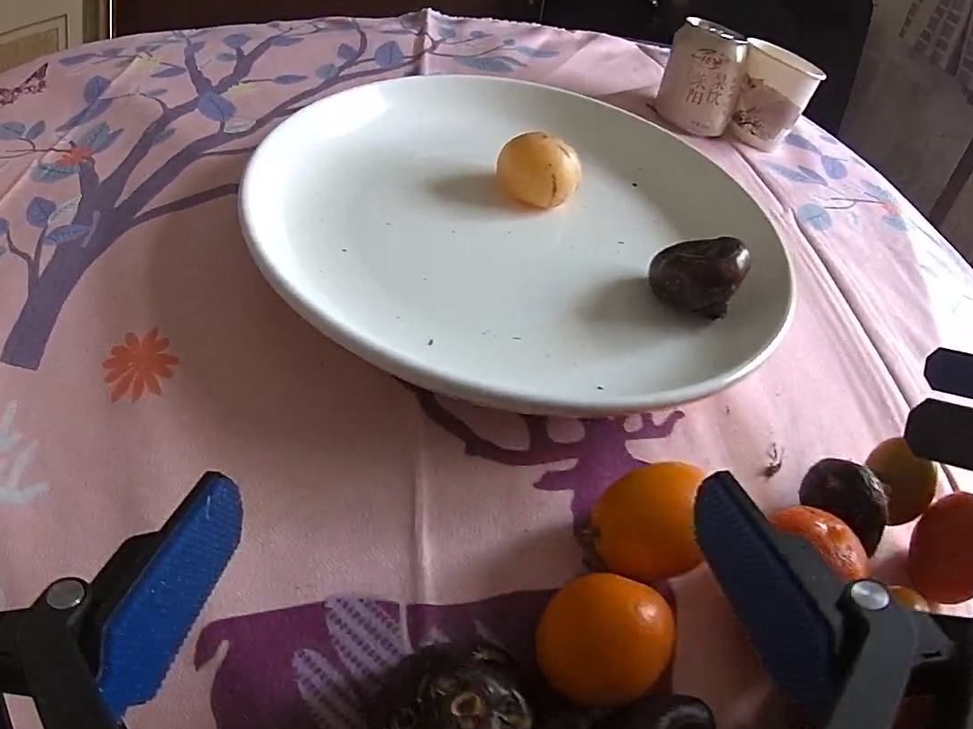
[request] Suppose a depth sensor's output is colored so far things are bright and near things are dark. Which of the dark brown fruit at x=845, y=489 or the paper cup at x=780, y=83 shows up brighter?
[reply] the paper cup
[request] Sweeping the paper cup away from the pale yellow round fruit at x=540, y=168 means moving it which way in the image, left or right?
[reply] right
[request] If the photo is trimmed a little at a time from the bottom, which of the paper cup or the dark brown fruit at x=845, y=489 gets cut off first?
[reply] the dark brown fruit
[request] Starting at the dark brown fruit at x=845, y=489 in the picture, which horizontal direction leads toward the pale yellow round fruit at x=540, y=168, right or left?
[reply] left
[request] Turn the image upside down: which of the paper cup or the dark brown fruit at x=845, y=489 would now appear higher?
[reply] the dark brown fruit
